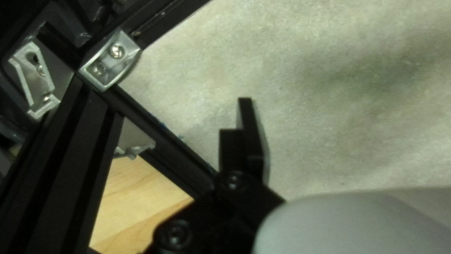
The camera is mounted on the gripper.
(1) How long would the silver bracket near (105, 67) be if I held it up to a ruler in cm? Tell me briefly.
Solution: The actual length of the silver bracket near (105, 67) is close to 3.4 cm.
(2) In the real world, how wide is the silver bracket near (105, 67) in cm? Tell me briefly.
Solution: The span of the silver bracket near (105, 67) from edge to edge is 2.1 cm.
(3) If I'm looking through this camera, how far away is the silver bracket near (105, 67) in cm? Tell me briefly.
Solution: The silver bracket near (105, 67) sits 22.5 cm from the camera.
